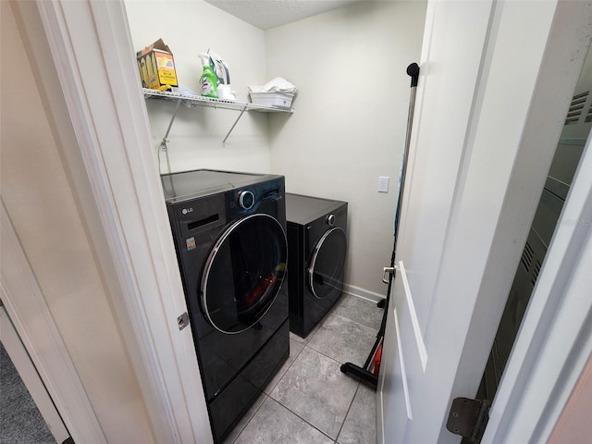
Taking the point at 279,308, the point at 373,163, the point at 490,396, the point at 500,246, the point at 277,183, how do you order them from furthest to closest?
the point at 373,163 → the point at 279,308 → the point at 277,183 → the point at 490,396 → the point at 500,246

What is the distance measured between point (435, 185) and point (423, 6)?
1633 millimetres

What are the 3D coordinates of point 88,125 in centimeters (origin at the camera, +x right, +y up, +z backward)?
(-45, 21, -52)

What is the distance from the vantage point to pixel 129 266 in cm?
63

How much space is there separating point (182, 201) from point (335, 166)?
155 cm

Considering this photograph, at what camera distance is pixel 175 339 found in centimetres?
79

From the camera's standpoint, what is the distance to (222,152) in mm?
1940

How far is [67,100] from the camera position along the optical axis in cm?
51

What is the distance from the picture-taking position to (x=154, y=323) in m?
0.72

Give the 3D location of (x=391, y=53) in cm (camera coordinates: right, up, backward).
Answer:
(66, 117, -166)

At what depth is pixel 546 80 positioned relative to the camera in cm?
29

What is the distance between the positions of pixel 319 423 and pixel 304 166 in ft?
6.16

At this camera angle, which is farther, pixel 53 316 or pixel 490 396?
pixel 490 396

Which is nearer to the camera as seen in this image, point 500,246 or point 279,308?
point 500,246

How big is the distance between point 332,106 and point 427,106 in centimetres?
139

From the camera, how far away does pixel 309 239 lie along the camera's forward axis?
63.9 inches

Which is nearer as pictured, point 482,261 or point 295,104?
point 482,261

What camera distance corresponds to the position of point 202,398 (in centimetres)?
97

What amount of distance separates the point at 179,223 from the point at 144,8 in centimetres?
139

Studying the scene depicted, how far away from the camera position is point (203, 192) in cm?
90

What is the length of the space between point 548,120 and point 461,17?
0.36 metres

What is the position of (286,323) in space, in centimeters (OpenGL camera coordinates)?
(-6, -67, -159)

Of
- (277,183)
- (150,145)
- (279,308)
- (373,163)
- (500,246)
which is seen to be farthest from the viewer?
(373,163)
